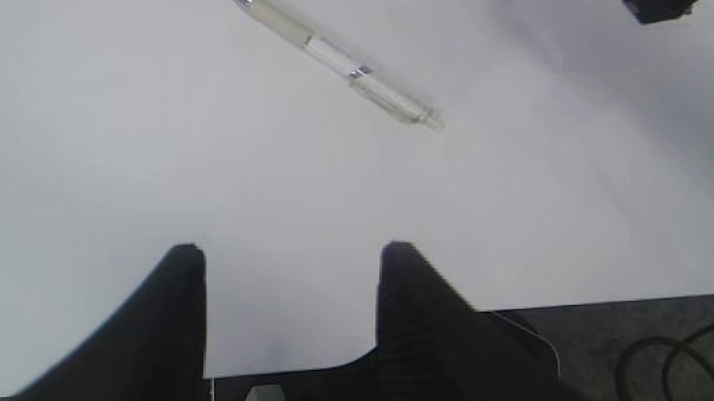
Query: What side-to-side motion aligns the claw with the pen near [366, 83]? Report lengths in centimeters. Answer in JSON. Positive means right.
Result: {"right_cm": 4.5}
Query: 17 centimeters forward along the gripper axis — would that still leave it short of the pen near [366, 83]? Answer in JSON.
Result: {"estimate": true}
